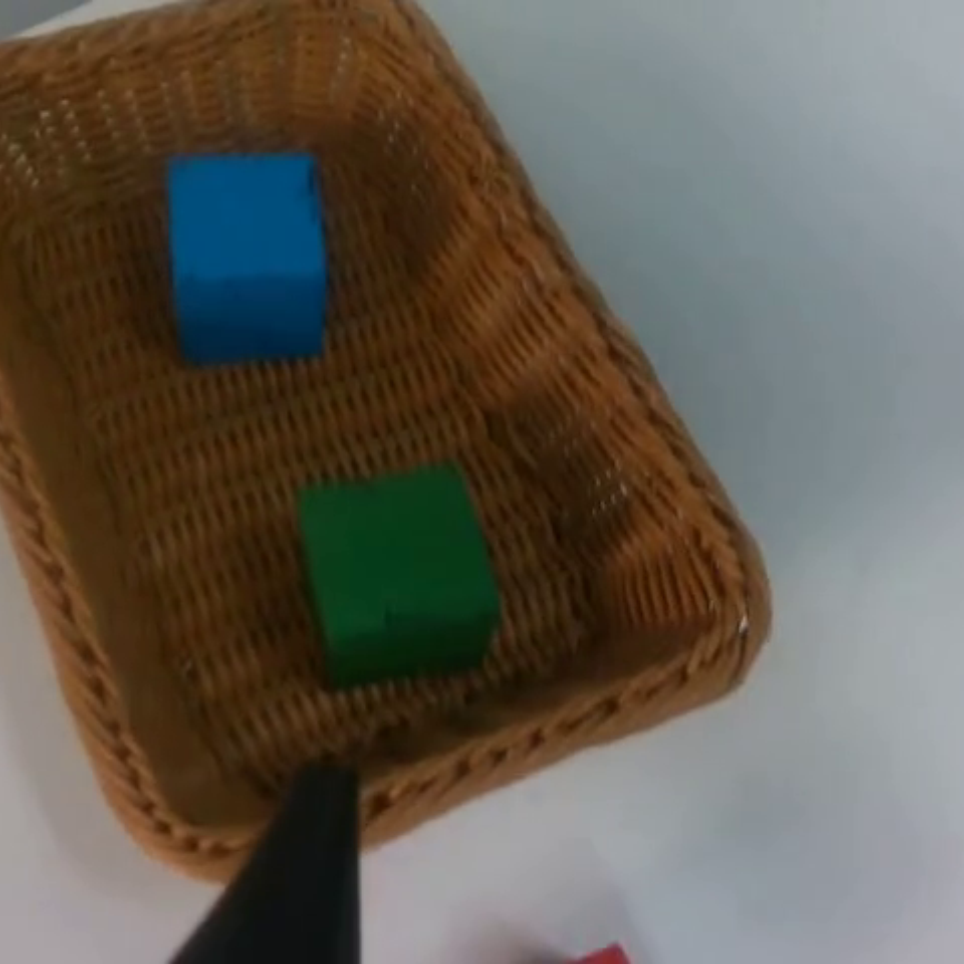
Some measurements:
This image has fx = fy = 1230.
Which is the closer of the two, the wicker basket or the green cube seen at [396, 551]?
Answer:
green cube
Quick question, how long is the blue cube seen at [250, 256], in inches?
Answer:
2.7
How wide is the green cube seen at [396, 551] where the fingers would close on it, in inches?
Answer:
2.0
